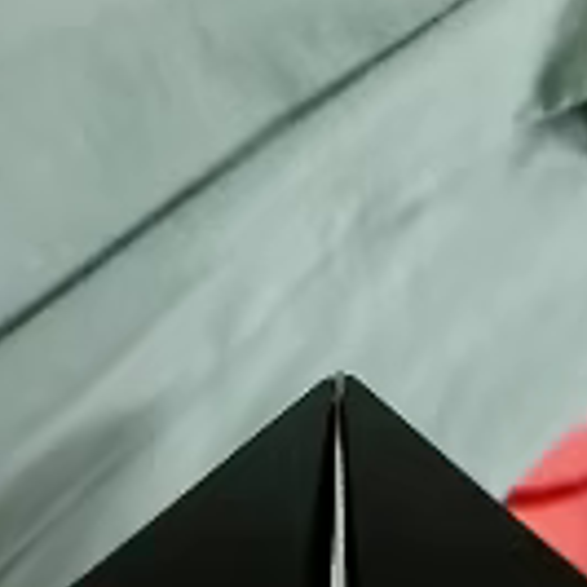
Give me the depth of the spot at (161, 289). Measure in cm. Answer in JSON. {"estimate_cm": 20.8}
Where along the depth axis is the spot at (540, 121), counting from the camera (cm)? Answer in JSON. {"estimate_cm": 27.0}
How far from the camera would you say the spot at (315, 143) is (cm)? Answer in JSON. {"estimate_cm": 22.6}
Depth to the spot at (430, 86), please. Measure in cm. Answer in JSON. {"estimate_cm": 24.4}
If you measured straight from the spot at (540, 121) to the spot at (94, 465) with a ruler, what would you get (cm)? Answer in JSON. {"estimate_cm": 14.3}
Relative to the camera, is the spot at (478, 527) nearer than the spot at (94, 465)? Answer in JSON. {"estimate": true}
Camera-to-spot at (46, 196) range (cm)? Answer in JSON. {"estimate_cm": 19.1}
